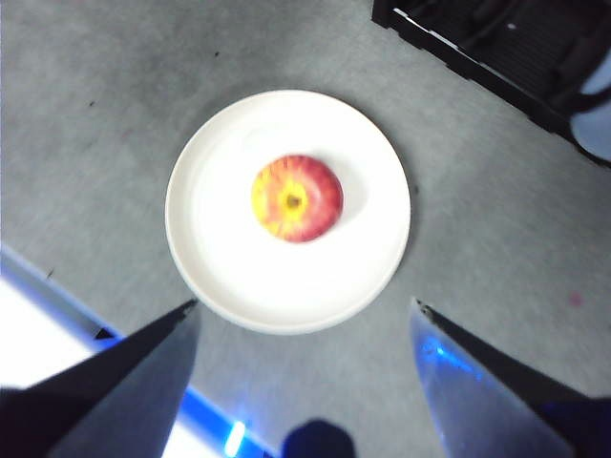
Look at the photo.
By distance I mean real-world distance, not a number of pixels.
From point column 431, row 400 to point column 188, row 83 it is 0.365 m.
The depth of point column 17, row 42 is 0.400 m.
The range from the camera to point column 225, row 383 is 0.368 m.
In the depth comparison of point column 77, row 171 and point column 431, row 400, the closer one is point column 431, row 400.
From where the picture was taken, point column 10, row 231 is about 0.387 m away.
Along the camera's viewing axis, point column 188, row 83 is 0.389 m out.
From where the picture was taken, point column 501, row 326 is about 0.359 m away.
